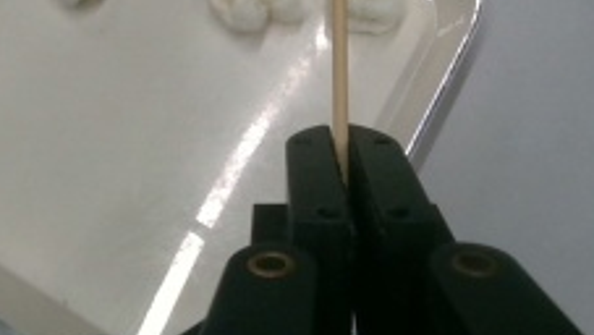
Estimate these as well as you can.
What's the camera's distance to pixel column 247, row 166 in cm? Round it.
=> 16
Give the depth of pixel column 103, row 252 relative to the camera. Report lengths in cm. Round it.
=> 15
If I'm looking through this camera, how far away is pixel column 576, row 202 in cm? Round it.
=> 16
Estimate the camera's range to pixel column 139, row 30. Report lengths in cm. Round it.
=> 17
